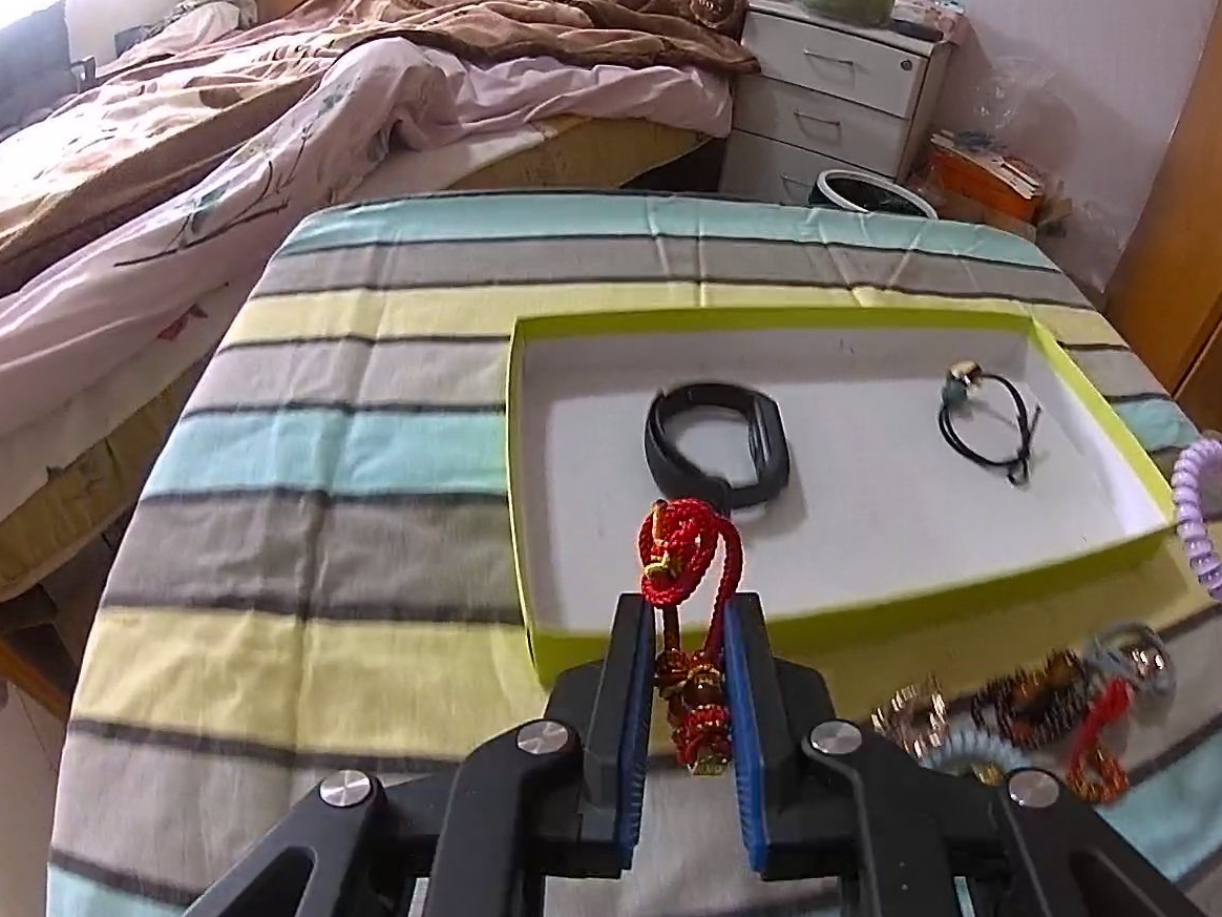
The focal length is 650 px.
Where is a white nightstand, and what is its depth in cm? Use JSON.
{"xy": [837, 96], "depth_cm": 114.8}
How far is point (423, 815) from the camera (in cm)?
6.3
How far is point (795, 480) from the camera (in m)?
0.26
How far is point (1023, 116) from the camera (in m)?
1.33
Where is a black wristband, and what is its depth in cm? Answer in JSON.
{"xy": [679, 480], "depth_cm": 23.1}
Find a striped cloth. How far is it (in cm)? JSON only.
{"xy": [312, 608], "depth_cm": 18.4}
